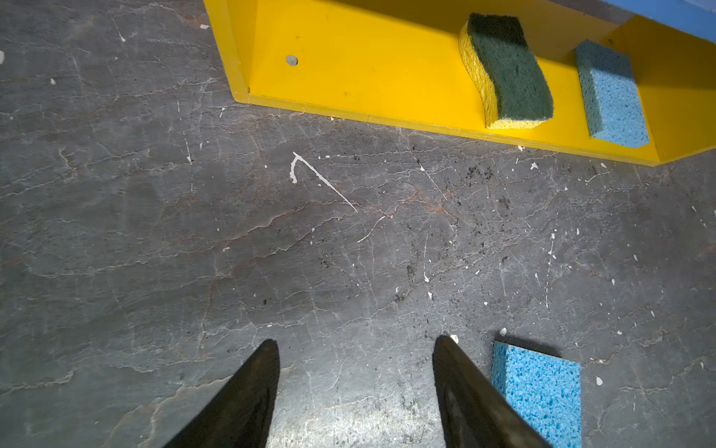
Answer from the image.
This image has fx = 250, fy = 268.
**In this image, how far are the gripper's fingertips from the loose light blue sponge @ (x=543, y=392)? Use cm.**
about 20.1 centimeters

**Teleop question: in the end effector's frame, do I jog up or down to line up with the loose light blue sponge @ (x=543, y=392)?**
down

